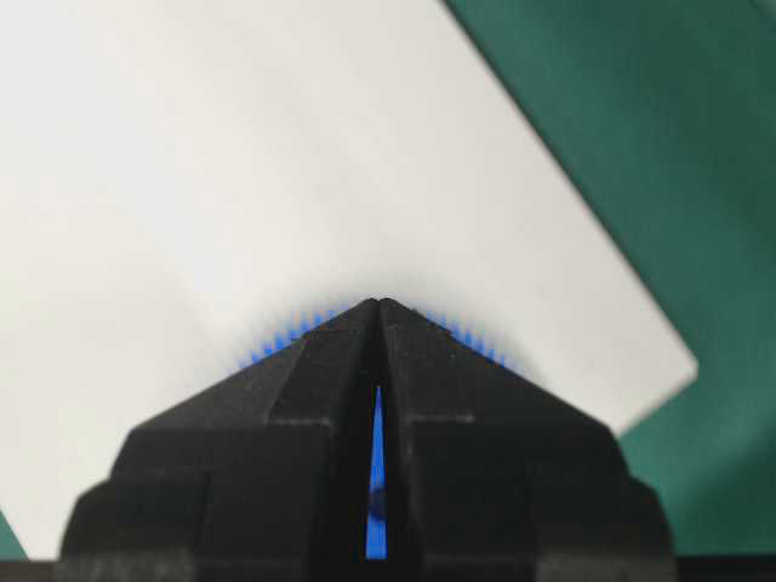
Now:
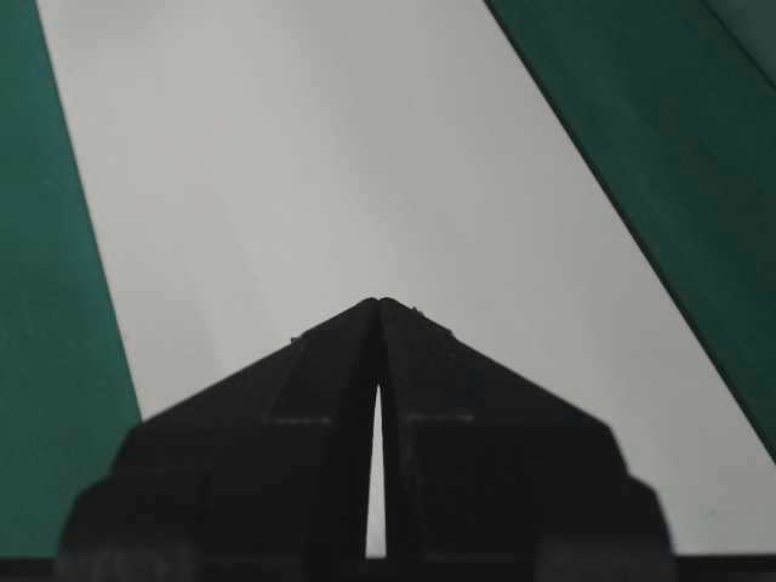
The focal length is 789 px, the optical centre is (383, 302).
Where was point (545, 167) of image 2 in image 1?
out of view
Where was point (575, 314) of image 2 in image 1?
[368, 109]
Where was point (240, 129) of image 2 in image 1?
out of view
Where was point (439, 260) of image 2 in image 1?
[206, 70]
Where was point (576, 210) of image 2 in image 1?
out of view
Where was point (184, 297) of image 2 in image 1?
out of view
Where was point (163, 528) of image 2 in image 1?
on the gripper
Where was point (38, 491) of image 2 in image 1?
out of view
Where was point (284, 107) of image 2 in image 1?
out of view
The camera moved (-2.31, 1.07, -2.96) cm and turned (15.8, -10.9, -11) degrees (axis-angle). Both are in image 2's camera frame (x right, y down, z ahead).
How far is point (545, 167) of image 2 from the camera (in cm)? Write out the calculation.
Match in image 1: out of view, so can't triangulate
Estimated depth: about 37.2 cm
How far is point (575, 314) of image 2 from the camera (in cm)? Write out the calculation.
Match in image 1: (368, 109)
Lens distortion: small
Corrected for the turn = (368, 109) rotated by (-15.8, 10.9, 11) degrees = (534, 343)
Disparity in x = 534 - 575 = -41 px
Pixels from centre = 534 - 383 = 151 px
Depth = (focal length * move right - pixels from centre * move ahead) / disparity = (789 * (-2.31) - 151 * (-2.96)) / (-41) = (-1822.59 - (-446.96)) / (-41) = -1375.63 / (-41) = 33.6 cm
